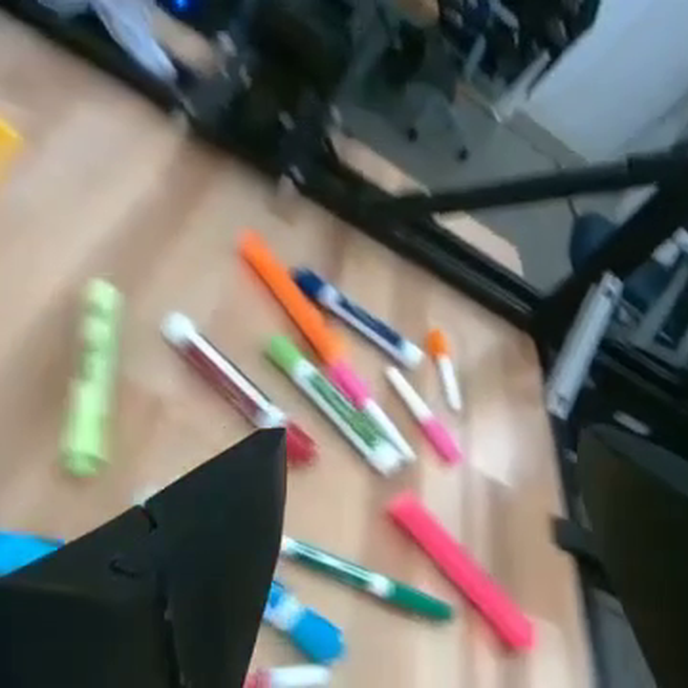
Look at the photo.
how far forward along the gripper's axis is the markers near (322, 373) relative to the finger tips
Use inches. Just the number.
12.4
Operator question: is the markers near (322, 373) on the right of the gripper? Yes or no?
no
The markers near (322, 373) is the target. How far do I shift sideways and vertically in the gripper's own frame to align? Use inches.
2.1 left, 4.4 down
